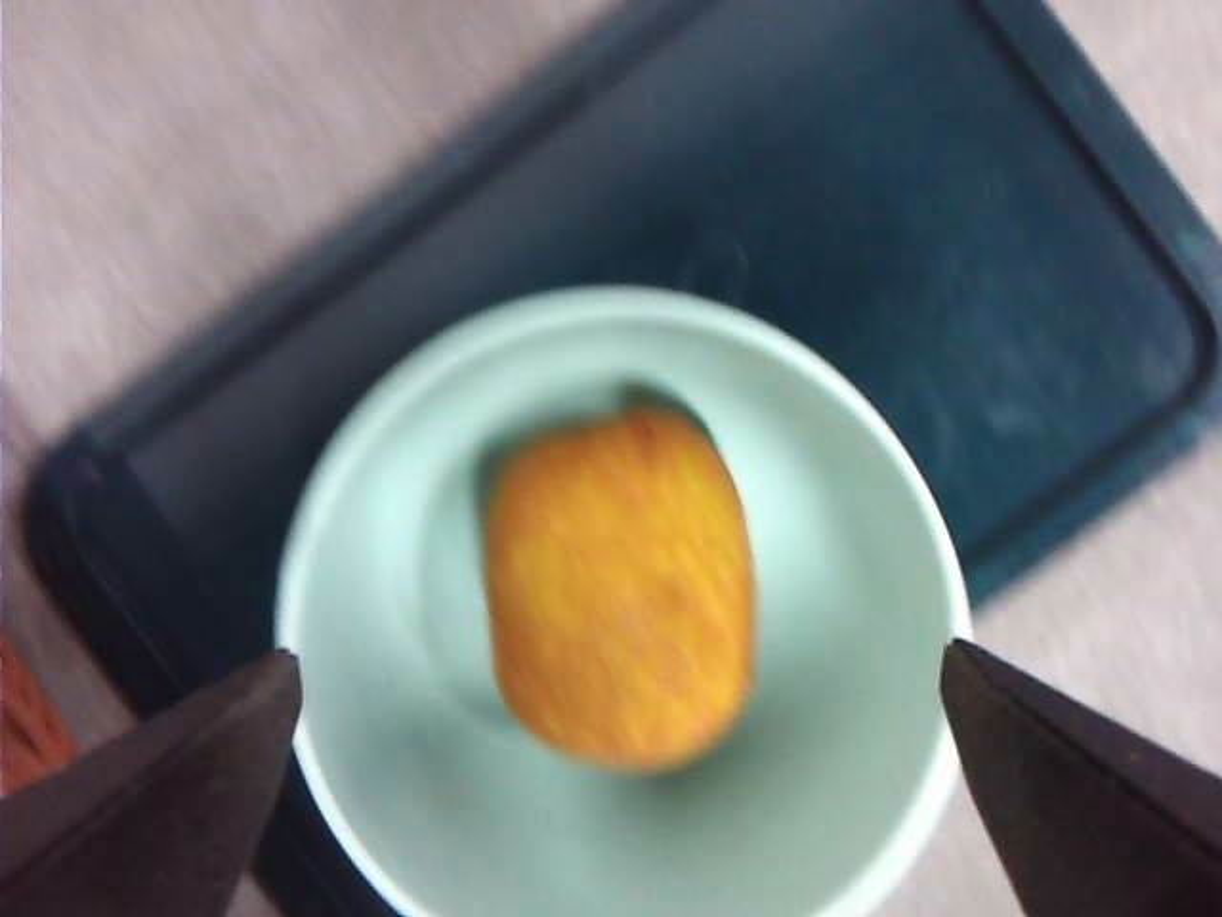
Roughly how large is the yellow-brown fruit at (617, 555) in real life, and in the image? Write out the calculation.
Physical size: about 7.3 cm
Edges: (605, 418), (638, 770)
Size in pixels = sqrt((638 - 605)^2 + (770 - 418)^2) = 354 px
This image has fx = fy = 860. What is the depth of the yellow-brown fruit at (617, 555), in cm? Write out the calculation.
Distance from the camera = focal length * physical size / size in pixels = 860 * 7.3 / 354 = 17.7 cm
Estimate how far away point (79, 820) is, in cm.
8.0
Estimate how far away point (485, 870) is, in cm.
17.7
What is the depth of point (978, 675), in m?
0.110
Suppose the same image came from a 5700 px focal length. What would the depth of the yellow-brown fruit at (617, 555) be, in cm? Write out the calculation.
Distance from the camera = focal length * physical size / size in pixels = 5700 * 7.3 / 354 = 117.5 cm
